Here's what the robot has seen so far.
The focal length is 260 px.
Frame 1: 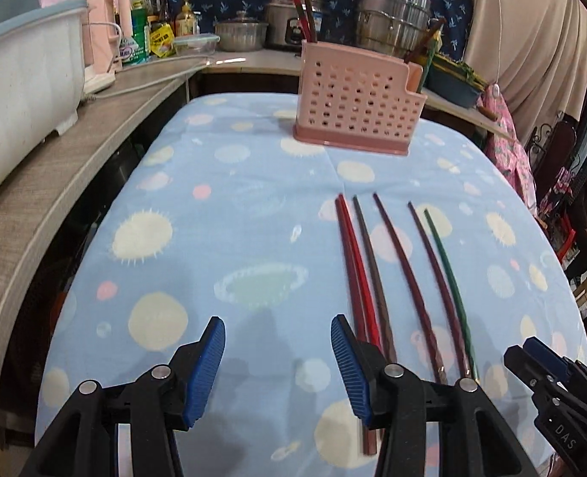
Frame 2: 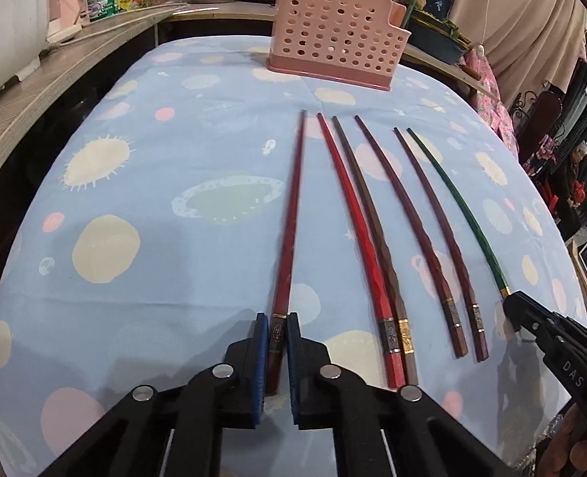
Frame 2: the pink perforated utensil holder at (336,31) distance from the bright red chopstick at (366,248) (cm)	29
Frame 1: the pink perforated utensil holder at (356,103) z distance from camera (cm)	31
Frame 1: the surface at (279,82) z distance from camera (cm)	60
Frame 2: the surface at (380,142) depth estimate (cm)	24
